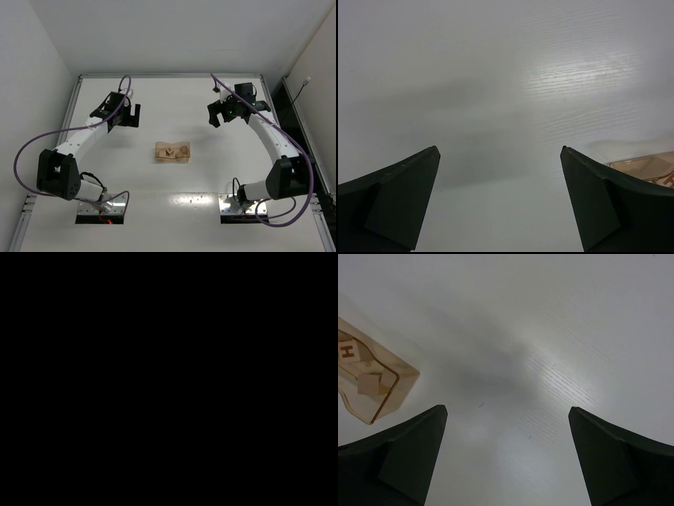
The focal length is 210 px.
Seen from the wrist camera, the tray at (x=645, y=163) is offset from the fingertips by 7.7 inches to the right.
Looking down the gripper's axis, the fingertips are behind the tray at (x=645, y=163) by 2.3 inches.
